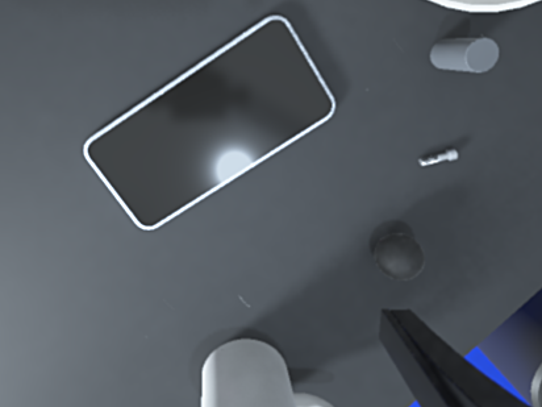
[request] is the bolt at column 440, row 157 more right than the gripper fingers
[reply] yes
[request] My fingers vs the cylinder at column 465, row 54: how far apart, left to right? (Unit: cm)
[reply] right 15.9
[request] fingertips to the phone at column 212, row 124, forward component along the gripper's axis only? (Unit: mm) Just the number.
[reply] 191
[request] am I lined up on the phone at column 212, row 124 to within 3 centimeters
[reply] yes
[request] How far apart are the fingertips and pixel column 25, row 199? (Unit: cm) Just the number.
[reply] 23.6
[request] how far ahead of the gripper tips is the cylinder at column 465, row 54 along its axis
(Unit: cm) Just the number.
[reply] 16.0
